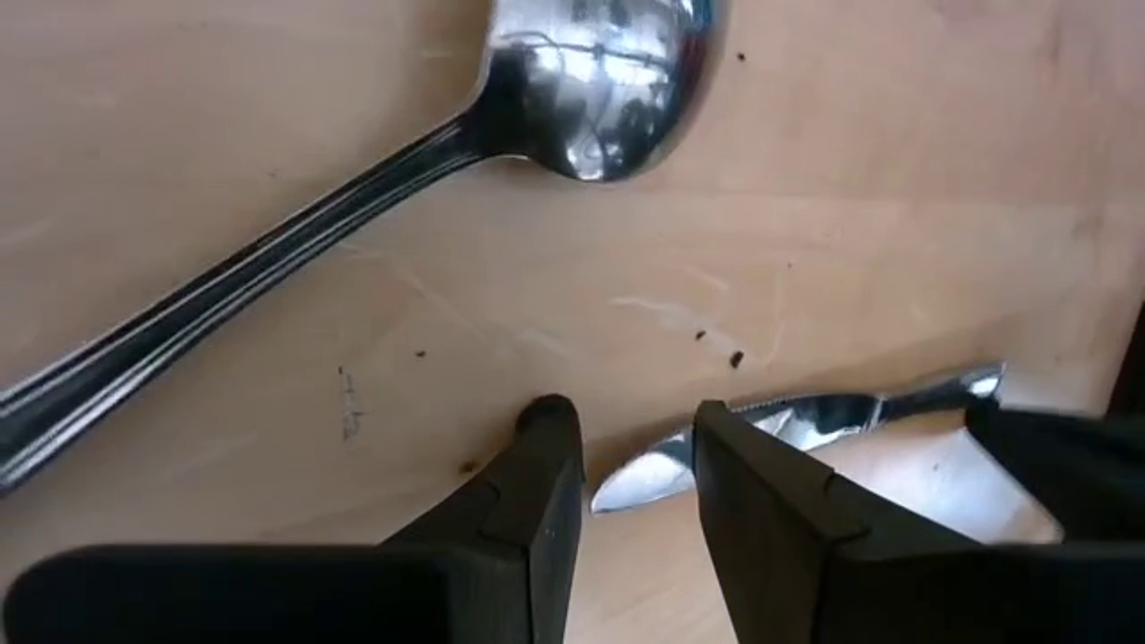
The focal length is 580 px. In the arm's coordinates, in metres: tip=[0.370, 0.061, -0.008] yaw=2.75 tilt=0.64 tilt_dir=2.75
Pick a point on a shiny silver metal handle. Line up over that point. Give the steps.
Shiny silver metal handle: at (54, 405)
Where the gripper would land: (601, 411)
Offset right in the picture ≈ -0.078 m
Offset up in the picture ≈ 0.025 m
Picture right, in the arm's axes = (cos(yaw), sin(yaw)) = (cos(2.75), sin(2.75)) = (-0.924, 0.382)
Picture up, in the arm's axes = (-sin(yaw), cos(yaw)) = (-0.382, -0.924)
Move = offset right × picture right + offset up × picture up = -0.078 × (-0.924, 0.382) + 0.025 × (-0.382, -0.924) = (0.063, -0.053) m
Goal = tip + move = (0.370, 0.061) + (0.063, -0.053) = (0.433, 0.008) m
Length of the move = √(0.063² + (-0.053)²) = 0.082 m
Lined up already (within 0.02 m)? 0.082 ≥ 0.02, so no
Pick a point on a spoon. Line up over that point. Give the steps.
Spoon: at (566, 47)
Where the gripper would land: (601, 411)
Offset right in the picture ≈ -0.012 m
Offset up in the picture ≈ 0.064 m
Picture right, in the arm's axes = (cos(yaw), sin(yaw)) = (cos(2.75), sin(2.75)) = (-0.924, 0.382)
Picture up, in the arm's axes = (-sin(yaw), cos(yaw)) = (-0.382, -0.924)
Move = offset right × picture right + offset up × picture up = -0.012 × (-0.924, 0.382) + 0.064 × (-0.382, -0.924) = (-0.013, -0.064) m
Goal = tip + move = (0.370, 0.061) + (-0.013, -0.064) = (0.357, -0.003) m
Length of the move = √((-0.013)² + (-0.064)²) = 0.065 m
Lined up already (within 0.02 m)? 0.065 ≥ 0.02, so no
